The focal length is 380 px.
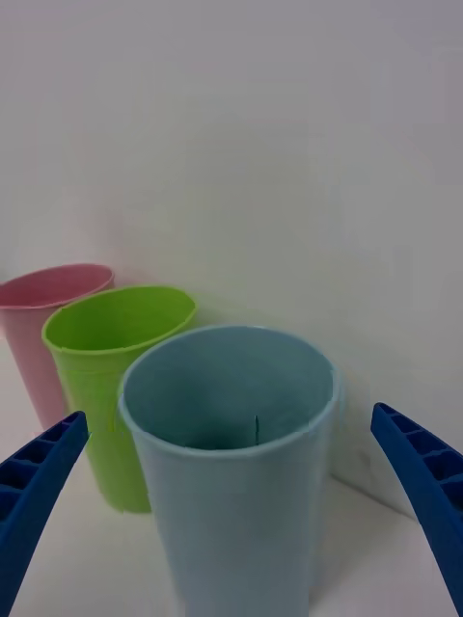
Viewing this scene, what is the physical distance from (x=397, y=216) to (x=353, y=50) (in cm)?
13.3

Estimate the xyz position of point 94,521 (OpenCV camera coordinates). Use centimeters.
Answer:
(-15.2, 24.0, 42.8)

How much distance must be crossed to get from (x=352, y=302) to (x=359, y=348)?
4.9 cm

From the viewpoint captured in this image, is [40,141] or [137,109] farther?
[40,141]

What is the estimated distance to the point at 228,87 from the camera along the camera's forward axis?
0.369 meters

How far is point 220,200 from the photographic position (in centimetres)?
42.5

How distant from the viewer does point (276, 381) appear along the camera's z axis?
1.201ft

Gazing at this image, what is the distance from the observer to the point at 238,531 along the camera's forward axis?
0.845ft

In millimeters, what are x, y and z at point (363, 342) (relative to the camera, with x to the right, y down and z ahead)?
(134, 31, 375)

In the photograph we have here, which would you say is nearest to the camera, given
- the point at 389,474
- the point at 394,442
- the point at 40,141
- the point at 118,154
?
the point at 394,442

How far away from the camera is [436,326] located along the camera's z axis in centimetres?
32.4

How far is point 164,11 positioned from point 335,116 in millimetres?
222

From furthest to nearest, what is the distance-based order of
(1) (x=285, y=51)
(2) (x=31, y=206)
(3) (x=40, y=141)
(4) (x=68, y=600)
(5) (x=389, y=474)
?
(2) (x=31, y=206), (3) (x=40, y=141), (5) (x=389, y=474), (4) (x=68, y=600), (1) (x=285, y=51)

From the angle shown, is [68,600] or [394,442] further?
[68,600]

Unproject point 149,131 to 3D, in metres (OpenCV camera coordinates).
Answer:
(-0.095, -0.218, 0.457)

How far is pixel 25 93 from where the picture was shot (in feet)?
1.979

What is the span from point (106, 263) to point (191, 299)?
25.5 centimetres

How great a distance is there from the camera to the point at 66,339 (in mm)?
423

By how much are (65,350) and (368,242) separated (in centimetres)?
29.1

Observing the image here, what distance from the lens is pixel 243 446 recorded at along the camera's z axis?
1.336 ft

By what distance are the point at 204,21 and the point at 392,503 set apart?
0.539 metres

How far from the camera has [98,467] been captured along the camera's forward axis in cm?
42.2
